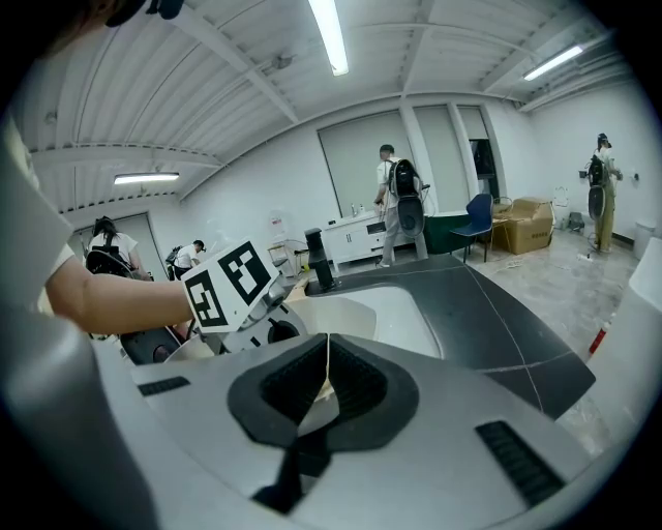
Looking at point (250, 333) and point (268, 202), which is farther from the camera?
point (268, 202)

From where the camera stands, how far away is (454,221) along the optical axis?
1.790 meters

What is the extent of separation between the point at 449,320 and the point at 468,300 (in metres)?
0.067

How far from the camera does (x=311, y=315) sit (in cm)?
32.9

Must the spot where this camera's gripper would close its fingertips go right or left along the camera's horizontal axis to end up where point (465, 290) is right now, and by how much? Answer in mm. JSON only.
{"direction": "right", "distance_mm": 292}

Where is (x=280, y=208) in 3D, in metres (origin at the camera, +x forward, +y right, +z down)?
(3.022, -1.022, -1.057)

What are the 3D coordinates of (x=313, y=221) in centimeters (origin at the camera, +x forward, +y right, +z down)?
(301.3, -33.3, -77.5)

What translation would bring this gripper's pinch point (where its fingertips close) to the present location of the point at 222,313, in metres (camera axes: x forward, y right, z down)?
(0.003, -0.082, -0.010)

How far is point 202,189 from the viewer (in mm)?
3142

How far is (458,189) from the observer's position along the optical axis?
2312mm

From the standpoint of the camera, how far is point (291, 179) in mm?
2823

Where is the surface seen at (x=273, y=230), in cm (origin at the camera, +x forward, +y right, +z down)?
(297.1, -113.9, -59.5)

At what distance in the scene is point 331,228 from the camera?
243.8 centimetres

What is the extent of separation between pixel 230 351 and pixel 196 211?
500.3 centimetres

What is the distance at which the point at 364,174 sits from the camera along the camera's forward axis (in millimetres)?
2667

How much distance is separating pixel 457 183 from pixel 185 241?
6995 millimetres

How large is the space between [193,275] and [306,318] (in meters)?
0.254

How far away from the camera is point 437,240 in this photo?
204.3cm

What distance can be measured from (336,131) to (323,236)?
6.828 feet

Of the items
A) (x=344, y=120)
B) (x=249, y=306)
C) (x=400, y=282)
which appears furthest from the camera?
(x=344, y=120)

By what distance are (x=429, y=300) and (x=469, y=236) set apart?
181.3cm

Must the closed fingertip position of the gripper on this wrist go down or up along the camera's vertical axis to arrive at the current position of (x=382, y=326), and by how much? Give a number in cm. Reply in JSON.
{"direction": "down", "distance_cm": 7.7}

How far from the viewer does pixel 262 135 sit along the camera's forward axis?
243.9cm

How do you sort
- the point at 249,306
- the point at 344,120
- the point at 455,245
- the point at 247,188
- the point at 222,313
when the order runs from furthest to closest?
the point at 247,188 > the point at 344,120 > the point at 455,245 > the point at 249,306 > the point at 222,313

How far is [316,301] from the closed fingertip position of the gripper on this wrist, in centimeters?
23.5

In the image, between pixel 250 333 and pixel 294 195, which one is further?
pixel 294 195

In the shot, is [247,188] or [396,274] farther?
[247,188]
